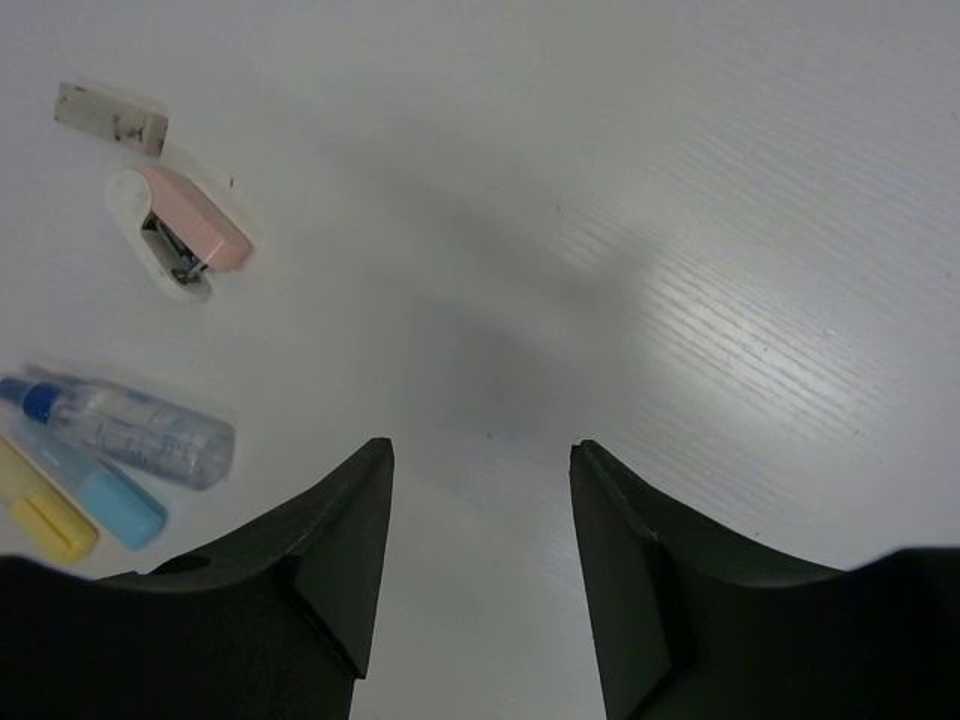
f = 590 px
- closer to camera (the pink stapler vs the yellow marker near (41,510)): The pink stapler.
- the grey eraser width, estimated: 2 centimeters.
- camera depth of the grey eraser: 29 centimeters.
